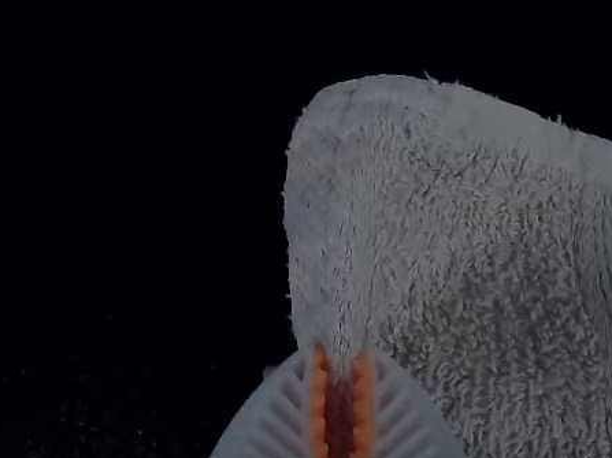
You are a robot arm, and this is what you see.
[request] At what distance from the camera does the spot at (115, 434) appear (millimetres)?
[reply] Approximately 192 millimetres.
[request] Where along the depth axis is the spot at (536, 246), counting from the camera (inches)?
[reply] Approximately 6.2 inches.
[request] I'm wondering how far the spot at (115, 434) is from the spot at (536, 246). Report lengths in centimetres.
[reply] Approximately 11.9 centimetres.
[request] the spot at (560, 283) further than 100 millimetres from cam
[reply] Yep.
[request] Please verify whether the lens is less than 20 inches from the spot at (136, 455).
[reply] Yep.
